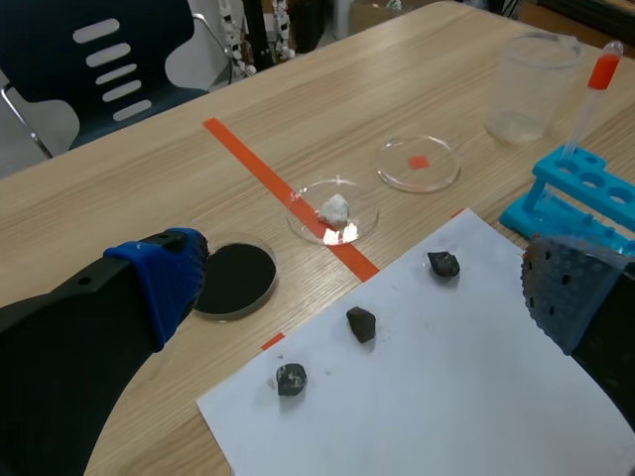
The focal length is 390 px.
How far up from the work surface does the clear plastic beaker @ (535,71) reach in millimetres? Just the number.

95

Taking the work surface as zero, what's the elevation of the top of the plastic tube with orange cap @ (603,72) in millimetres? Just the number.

165

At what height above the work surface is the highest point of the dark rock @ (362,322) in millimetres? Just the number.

18

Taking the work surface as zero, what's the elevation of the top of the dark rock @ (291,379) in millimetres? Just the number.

25

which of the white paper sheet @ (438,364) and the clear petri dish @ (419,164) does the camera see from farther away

clear petri dish

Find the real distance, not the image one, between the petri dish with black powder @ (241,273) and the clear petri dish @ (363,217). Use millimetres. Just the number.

130

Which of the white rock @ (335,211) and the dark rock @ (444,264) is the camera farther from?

white rock

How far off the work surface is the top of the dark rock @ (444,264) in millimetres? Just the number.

18

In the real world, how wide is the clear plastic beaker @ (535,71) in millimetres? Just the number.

68

